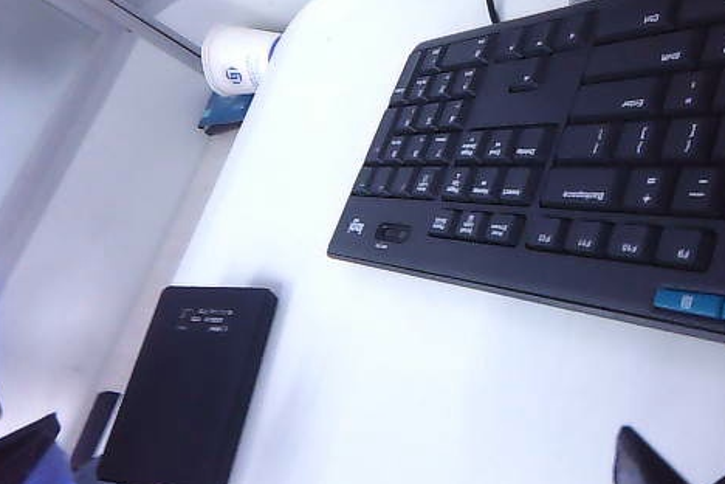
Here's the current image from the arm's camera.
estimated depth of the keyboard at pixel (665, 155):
9.8 inches
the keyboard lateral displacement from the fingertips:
right 3.8 inches
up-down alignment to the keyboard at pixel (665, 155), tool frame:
down 1.8 inches
